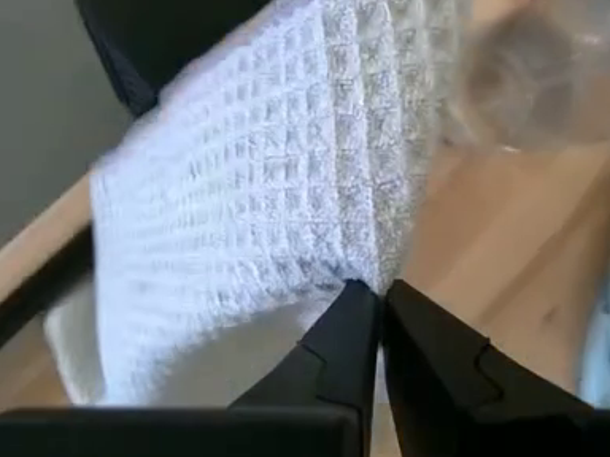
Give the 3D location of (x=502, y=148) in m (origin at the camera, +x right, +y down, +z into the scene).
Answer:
(0.154, -0.063, 0.392)

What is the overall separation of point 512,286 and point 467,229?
0.202 feet

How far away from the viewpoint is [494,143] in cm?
38.7

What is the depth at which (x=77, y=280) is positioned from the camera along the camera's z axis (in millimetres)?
330

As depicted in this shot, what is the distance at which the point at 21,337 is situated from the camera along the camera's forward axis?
0.338 meters

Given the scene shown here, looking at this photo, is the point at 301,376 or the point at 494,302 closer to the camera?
the point at 301,376

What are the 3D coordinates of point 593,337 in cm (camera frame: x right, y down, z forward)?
(22.9, 8.7, 39.8)

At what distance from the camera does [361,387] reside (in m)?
0.063

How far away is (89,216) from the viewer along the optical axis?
0.324 metres

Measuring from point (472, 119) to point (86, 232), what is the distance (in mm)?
271

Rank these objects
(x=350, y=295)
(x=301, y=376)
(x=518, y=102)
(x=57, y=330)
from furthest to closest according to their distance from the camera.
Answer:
(x=518, y=102) → (x=57, y=330) → (x=350, y=295) → (x=301, y=376)

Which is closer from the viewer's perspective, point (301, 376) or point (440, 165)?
point (301, 376)

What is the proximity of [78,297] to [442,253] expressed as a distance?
25.4 centimetres

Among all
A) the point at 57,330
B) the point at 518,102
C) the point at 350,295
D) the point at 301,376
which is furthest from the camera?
the point at 518,102

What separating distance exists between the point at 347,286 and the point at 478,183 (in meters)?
0.322

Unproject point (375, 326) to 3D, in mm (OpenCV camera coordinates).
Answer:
(12, 16, 83)

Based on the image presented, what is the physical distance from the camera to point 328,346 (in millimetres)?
73

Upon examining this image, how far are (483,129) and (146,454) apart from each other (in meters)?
0.363

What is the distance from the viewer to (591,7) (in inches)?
15.72

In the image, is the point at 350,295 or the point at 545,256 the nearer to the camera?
the point at 350,295

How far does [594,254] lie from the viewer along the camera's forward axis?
0.418m

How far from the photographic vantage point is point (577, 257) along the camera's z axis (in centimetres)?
41.4

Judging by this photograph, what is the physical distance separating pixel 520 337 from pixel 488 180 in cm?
13.1
